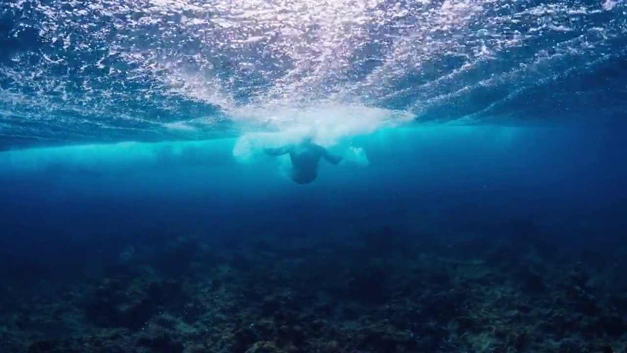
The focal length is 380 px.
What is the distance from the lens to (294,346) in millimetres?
7426

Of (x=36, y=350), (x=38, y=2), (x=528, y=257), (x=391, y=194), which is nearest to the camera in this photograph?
(x=38, y=2)

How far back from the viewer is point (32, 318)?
424 inches

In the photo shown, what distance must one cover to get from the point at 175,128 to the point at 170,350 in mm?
14135

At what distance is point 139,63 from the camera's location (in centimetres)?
880

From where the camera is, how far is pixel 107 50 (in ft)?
25.5

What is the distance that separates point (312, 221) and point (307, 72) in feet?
61.0

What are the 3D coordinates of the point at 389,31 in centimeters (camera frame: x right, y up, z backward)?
(148, 283, -736)

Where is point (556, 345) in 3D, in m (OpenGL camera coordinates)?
(4.85, -3.37, -7.52)

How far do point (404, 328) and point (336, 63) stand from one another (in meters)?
6.47

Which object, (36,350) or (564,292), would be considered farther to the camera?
(564,292)

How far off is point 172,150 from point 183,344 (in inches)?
1600

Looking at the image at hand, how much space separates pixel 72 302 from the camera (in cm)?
1170

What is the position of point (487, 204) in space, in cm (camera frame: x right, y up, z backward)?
(1857, -296, -4038)

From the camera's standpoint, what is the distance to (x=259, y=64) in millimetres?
9117

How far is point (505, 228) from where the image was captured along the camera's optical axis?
900 inches

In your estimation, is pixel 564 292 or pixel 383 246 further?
pixel 383 246

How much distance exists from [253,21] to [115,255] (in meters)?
16.2

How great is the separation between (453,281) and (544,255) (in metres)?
7.32

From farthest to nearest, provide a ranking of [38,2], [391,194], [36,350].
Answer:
1. [391,194]
2. [36,350]
3. [38,2]

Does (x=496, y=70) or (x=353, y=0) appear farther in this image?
(x=496, y=70)

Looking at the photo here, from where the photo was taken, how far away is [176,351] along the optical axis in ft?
26.2

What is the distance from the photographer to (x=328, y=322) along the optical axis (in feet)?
29.3
